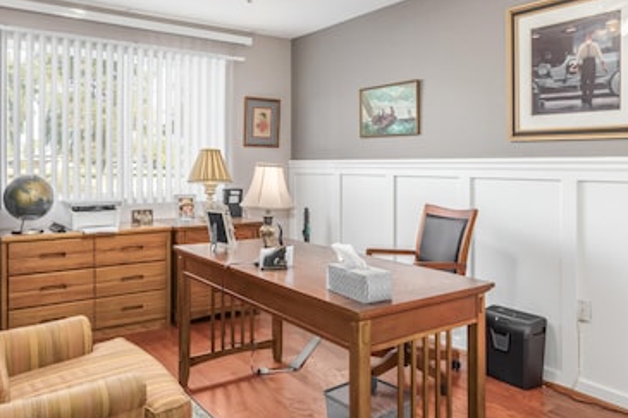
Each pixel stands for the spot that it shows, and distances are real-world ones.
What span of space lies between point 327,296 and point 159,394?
0.71m

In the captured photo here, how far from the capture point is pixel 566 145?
315cm

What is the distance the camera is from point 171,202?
4.62 metres

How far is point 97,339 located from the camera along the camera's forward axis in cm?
387

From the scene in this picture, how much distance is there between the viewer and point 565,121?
10.2ft

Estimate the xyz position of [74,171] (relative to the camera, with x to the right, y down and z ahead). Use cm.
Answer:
(-190, -30, 408)

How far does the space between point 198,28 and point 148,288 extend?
7.58 feet

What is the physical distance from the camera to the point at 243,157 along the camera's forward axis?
16.5ft

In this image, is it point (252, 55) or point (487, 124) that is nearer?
point (487, 124)

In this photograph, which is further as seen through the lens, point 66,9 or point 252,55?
point 252,55

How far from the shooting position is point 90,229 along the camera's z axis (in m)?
3.82

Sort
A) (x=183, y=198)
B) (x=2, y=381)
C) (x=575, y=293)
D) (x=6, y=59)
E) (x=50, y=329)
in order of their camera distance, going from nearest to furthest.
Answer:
(x=2, y=381), (x=50, y=329), (x=575, y=293), (x=6, y=59), (x=183, y=198)

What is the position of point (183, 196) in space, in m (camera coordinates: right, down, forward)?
(-1.15, -0.11, 4.57)

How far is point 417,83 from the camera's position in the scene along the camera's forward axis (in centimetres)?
399

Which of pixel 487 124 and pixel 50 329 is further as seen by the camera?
pixel 487 124

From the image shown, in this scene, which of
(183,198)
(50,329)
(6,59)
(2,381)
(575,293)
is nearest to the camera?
(2,381)

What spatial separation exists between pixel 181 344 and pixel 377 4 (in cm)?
294

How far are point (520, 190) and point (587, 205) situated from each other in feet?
1.35

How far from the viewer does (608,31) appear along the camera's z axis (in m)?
2.87

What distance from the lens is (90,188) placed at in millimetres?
4165

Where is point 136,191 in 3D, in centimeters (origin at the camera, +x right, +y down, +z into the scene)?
(-151, -15, 442)

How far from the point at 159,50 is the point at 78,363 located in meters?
2.97

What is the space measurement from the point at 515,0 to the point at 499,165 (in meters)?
1.04
